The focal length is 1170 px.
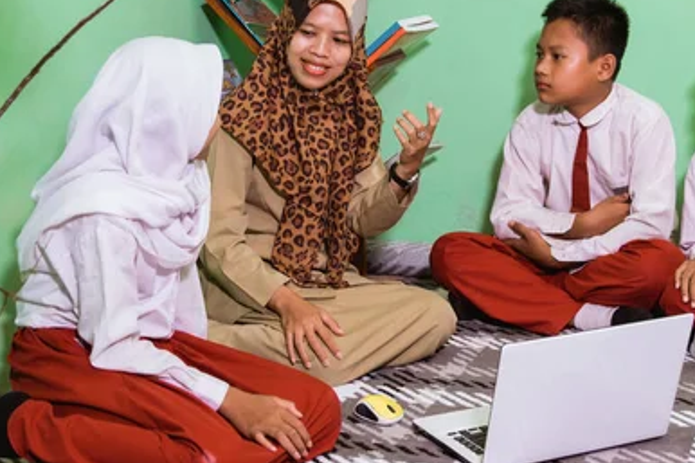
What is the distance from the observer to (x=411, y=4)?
122 inches

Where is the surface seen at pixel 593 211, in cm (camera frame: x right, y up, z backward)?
(58, 5, -273)

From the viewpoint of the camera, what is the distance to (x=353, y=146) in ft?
8.17

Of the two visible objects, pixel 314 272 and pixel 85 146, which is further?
pixel 314 272

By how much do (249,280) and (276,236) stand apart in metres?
0.17

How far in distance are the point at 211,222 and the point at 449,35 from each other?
1054mm

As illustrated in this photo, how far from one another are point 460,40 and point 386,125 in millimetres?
311

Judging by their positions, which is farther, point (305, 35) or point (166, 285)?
point (305, 35)

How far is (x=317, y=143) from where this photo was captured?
2415mm

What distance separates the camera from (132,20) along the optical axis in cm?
258

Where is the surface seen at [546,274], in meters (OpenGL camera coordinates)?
(0.47, -0.10, -2.78)

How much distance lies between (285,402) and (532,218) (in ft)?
3.60

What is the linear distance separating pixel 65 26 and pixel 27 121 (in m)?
0.22

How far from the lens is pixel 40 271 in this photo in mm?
1853

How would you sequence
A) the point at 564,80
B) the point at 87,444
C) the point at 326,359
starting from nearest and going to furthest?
1. the point at 87,444
2. the point at 326,359
3. the point at 564,80

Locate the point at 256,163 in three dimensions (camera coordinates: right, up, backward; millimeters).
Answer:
(-185, 140, -2405)

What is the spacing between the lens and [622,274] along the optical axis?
8.50 feet

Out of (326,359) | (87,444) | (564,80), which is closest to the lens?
(87,444)

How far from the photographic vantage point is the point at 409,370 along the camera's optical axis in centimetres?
239

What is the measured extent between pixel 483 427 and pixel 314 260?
61 centimetres

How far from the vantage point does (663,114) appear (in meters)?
2.75

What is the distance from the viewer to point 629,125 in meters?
2.73
